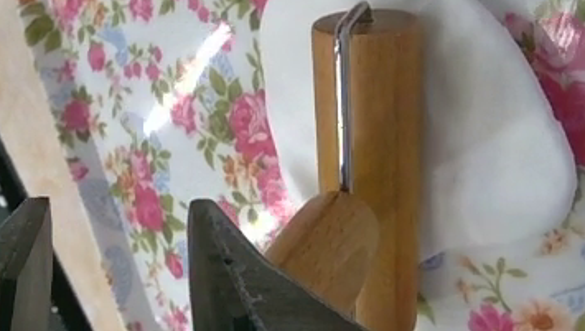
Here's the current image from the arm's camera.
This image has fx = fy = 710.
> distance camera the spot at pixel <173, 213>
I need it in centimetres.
33.5 centimetres.
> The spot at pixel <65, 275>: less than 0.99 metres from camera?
Yes
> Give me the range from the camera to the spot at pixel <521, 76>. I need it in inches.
It's about 8.1 inches away.
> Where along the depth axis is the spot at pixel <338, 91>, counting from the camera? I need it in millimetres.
About 204 millimetres.
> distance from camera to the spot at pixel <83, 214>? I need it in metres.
The depth is 0.397 metres.
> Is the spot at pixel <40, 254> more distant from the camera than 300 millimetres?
No
